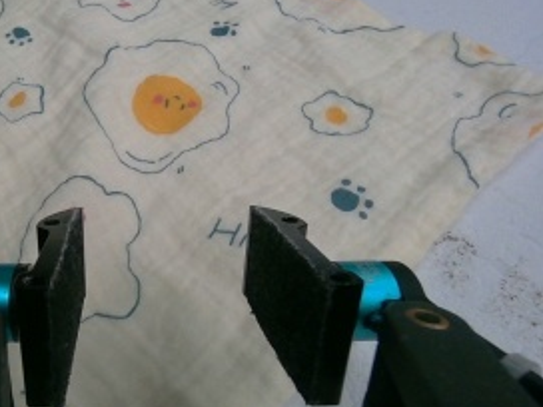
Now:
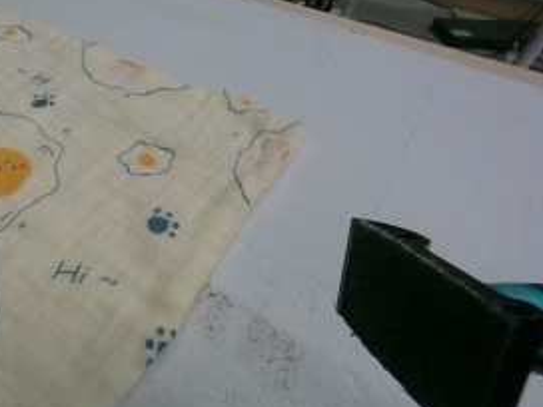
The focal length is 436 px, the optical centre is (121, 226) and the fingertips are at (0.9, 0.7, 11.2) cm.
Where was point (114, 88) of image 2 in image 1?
[307, 21]
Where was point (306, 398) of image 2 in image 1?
out of view
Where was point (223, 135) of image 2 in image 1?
[440, 95]
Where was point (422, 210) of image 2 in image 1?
out of view
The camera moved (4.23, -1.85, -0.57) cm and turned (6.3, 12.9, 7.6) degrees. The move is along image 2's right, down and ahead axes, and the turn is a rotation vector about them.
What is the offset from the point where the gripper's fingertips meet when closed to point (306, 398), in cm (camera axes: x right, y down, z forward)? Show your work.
Same point in image 1: out of view, so can't triangulate
Depth by eye ~ 15.1 cm
Right of the camera = (x - centre x) * depth / focal length = (306 - 121) * 15.1 / 436 = 6.4 cm
Down from the camera = (y - centre y) * depth / focal length = (398 - 226) * 15.1 / 436 = 6.0 cm
Offset = (right, down, depth) - fingertips = (6.4, 6.0, 15.1) - (0.9, 0.7, 11.2) = (5.5, 5.3, 3.9) cm
Between the fingers? no
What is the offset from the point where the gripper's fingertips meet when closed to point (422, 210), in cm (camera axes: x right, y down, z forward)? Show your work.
Same point in image 1: out of view, so can't triangulate
Depth by eye ~ 21.2 cm
Right of the camera ~ 14.8 cm
Down from the camera ~ -0.8 cm
Offset = (right, down, depth) - fingertips = (14.8, -0.8, 21.2) - (0.9, 0.7, 11.2) = (13.9, -1.5, 10.0) cm
Between the fingers? no
